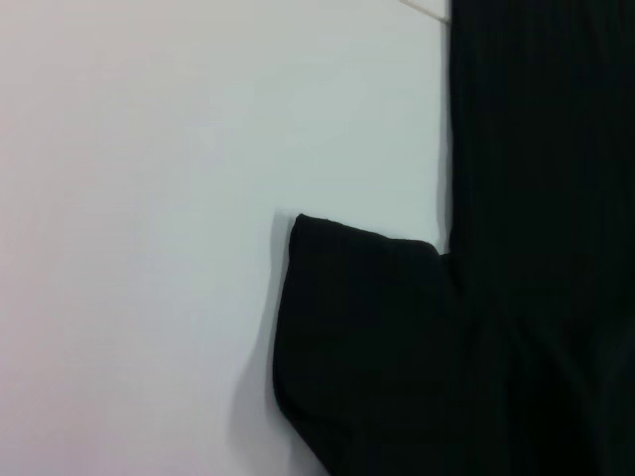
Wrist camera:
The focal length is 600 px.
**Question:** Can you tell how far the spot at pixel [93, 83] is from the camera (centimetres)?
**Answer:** 23.2 centimetres

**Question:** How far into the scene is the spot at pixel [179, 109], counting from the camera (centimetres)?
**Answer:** 24.4 centimetres

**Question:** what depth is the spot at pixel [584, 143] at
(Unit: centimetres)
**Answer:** 37.0 centimetres

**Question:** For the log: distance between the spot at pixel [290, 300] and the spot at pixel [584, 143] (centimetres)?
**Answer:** 23.8 centimetres

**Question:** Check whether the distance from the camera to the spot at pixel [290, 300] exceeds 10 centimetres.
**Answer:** Yes

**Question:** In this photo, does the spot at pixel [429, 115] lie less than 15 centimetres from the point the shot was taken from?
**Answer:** No

